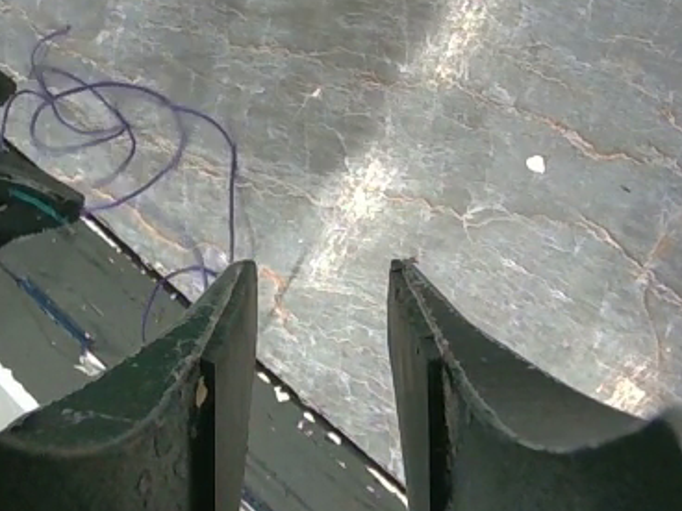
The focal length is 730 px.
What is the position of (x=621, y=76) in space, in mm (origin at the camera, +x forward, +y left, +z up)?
(257, -101, 64)

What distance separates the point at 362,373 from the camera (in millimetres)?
327

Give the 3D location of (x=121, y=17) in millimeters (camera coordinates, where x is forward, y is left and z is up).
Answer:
(351, 110, 119)

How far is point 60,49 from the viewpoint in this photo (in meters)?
0.372

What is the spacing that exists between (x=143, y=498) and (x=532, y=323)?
24.1cm

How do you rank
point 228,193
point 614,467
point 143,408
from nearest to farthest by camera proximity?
point 614,467, point 143,408, point 228,193

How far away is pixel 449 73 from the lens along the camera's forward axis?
28.4cm

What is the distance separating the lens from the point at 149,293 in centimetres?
37.3

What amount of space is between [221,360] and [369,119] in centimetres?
21.0

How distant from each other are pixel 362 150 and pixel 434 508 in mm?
219

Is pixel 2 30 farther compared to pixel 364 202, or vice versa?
pixel 2 30

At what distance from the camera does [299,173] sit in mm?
322

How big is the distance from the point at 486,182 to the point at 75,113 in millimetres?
221

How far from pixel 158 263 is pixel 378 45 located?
15.9 cm

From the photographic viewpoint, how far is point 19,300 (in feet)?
1.352

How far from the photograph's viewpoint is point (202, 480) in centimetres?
9.5

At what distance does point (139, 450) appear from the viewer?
0.065 metres

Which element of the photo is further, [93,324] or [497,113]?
[93,324]

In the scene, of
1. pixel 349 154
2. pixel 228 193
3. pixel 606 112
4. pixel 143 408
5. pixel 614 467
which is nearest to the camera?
pixel 614 467

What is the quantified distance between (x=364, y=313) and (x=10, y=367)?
23.1 cm

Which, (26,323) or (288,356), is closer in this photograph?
(288,356)

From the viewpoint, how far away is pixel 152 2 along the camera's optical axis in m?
0.341

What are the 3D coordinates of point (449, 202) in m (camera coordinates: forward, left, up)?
(0.294, -0.044, 0.022)
